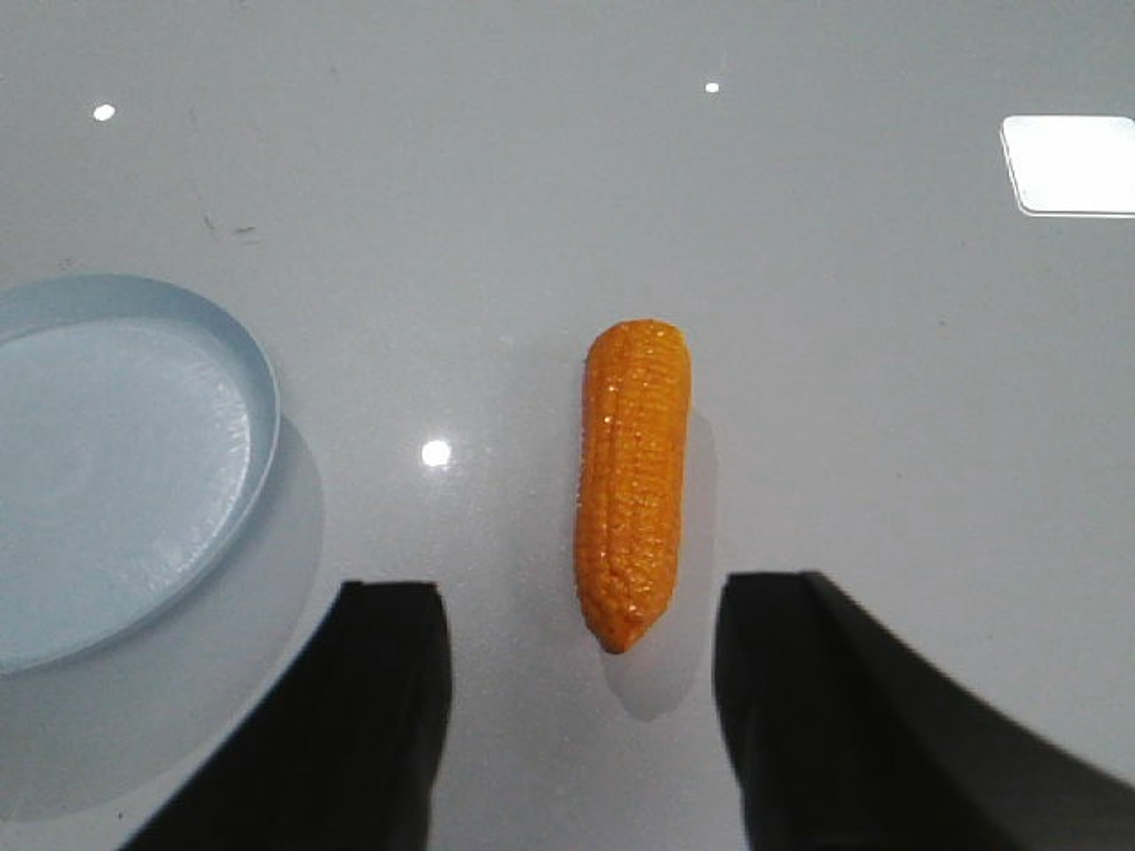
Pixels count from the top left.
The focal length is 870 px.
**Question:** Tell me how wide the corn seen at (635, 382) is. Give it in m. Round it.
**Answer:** roughly 0.04 meters

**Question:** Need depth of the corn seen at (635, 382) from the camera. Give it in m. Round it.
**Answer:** roughly 0.34 meters

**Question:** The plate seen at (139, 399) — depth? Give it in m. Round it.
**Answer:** roughly 0.40 meters

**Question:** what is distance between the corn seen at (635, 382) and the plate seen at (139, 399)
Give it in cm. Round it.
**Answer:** roughly 23 centimeters

